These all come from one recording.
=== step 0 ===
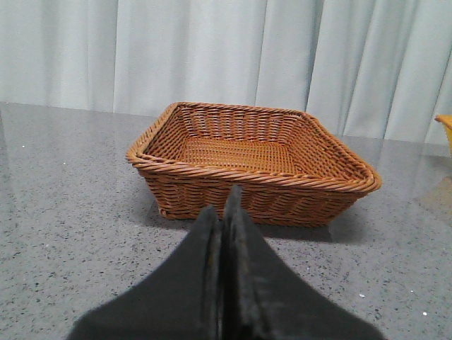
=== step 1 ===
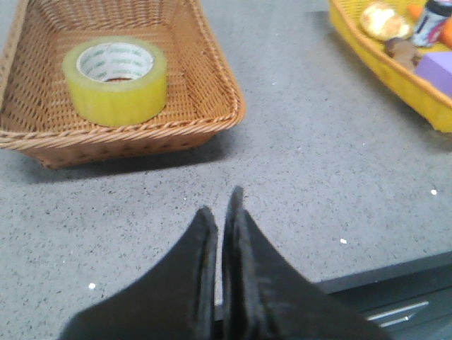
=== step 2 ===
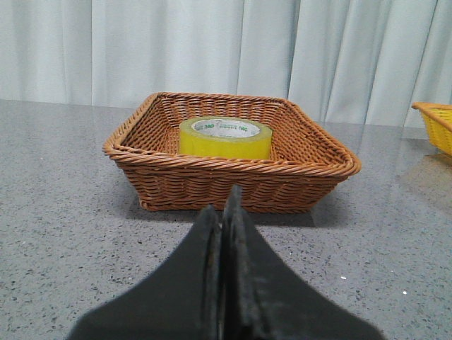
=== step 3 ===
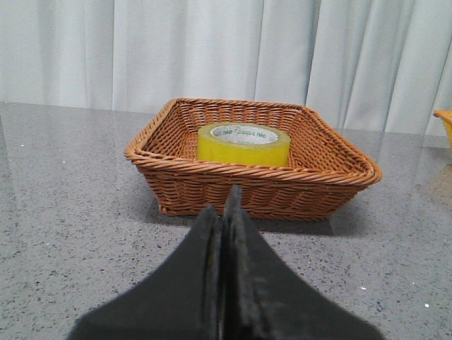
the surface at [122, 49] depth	29 inches
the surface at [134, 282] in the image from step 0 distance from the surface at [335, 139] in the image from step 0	12 inches
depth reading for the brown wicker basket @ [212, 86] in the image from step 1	16 inches
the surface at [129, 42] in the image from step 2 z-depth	28 inches
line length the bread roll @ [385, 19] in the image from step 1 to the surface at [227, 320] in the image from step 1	24 inches
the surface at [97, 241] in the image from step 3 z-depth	12 inches
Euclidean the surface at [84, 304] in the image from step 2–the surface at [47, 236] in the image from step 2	4 inches
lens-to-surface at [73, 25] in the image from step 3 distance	28 inches
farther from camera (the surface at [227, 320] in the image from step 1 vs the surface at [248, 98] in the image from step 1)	the surface at [248, 98] in the image from step 1
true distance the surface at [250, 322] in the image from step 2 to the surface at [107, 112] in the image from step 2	28 inches
